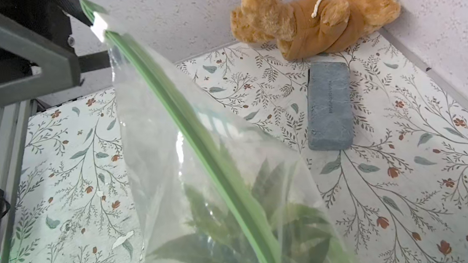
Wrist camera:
open gripper how much for the grey block at (328, 108) in mm? Answer: 68 millimeters.
If I drew a straight line from the plush toy at (312, 26) to the grey block at (328, 108), how long would it be in mm? Answer: 146 millimeters.
What depth would a depth sensor at the camera report for the grey block at (328, 108) in mm? Answer: 452 millimeters.
